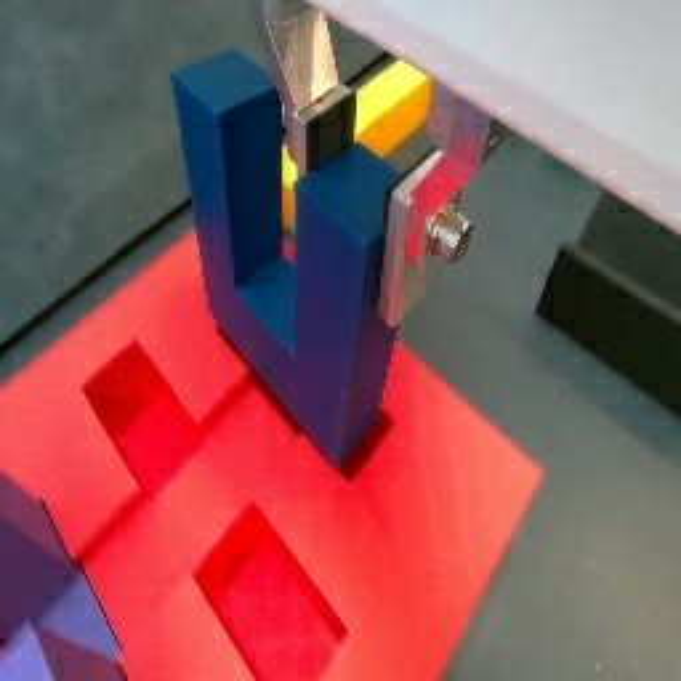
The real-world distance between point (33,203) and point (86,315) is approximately 0.073 meters.
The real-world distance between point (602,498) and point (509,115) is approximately 0.231 meters.
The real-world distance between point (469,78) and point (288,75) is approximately 0.071 meters.
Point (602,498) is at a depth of 0.237 meters.
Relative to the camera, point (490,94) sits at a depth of 0.068 meters.
